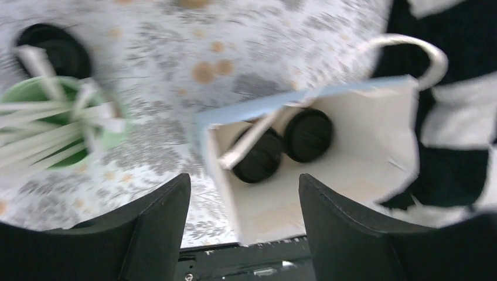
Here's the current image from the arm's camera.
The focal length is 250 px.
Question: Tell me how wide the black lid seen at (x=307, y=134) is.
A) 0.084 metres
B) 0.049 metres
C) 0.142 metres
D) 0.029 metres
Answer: A) 0.084 metres

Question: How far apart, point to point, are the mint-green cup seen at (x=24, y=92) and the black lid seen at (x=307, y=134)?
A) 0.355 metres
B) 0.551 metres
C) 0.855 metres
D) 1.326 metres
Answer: A) 0.355 metres

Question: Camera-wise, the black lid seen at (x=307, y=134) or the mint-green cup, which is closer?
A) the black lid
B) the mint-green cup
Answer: B) the mint-green cup

